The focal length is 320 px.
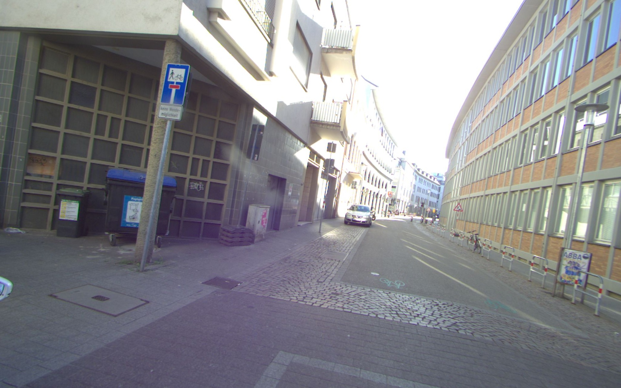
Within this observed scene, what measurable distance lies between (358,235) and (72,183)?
11524 millimetres

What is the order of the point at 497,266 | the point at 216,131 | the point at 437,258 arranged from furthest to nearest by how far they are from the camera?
the point at 497,266 → the point at 437,258 → the point at 216,131

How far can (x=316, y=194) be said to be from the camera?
17.7 m

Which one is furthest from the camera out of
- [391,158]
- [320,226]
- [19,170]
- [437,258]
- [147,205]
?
[391,158]

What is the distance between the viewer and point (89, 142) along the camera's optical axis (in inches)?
263

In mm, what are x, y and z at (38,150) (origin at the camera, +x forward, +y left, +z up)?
(6304, 5391, 984)

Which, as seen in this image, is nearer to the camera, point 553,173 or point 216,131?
point 216,131

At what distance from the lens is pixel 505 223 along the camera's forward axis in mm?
17835

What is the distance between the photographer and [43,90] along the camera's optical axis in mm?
6214

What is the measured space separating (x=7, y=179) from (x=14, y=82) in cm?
176

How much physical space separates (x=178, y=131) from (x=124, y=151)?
3.99 ft

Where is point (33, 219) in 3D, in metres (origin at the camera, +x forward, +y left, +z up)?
(6.35, 5.53, -0.33)

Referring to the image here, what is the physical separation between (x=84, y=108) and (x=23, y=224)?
251 cm

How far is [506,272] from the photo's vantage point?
11.4 m

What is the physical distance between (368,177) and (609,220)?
39814 millimetres

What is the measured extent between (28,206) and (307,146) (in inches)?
388

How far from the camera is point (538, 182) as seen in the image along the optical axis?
47.9 ft

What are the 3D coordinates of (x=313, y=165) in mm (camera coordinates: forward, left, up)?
(16106, -97, 1806)

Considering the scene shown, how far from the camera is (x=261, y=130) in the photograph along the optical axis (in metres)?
7.99

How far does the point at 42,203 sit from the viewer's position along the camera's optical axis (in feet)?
21.0

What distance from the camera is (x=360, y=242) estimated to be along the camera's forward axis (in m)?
12.9

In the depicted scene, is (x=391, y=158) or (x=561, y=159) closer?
(x=561, y=159)

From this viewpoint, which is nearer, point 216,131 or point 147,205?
point 147,205
